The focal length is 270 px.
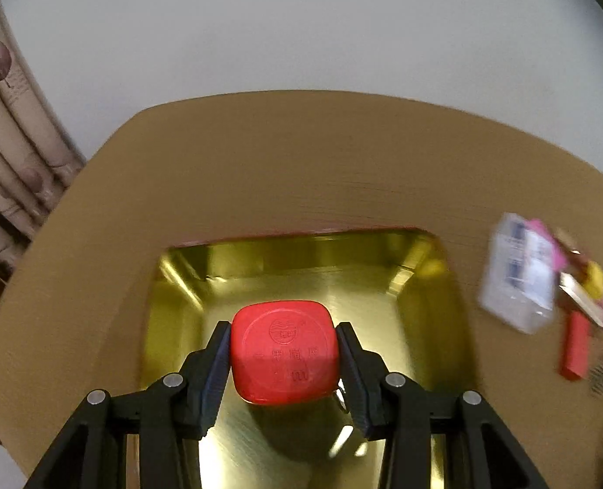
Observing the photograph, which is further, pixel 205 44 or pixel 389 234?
pixel 205 44

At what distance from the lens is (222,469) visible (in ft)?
0.428

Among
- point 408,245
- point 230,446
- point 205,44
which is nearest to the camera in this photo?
point 230,446

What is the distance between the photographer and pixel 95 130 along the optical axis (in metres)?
0.479

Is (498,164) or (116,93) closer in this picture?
(498,164)

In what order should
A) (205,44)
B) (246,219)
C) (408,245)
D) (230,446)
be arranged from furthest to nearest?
(205,44)
(246,219)
(408,245)
(230,446)

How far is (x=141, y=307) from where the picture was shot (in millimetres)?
208

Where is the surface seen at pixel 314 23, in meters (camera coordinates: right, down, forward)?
(0.027, -0.363, 0.333)

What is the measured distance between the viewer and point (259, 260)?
197 millimetres

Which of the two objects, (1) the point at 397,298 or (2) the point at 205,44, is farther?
(2) the point at 205,44

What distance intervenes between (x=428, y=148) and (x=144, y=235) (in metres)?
0.351

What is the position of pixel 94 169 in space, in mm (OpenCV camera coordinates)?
(-352, -134, 351)

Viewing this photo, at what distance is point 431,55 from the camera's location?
1.041 ft

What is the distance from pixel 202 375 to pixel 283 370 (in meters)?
0.035

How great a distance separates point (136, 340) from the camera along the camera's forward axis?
18.9 centimetres

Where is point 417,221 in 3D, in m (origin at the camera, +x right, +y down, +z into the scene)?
(0.112, -0.023, 0.243)

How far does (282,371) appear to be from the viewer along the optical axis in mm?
100

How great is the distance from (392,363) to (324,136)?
0.884 ft

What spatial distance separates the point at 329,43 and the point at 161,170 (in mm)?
337

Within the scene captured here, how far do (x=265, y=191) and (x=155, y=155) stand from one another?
0.203 m

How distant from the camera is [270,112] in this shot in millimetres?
368

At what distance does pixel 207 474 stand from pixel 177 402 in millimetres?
129

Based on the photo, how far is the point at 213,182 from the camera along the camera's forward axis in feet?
0.952
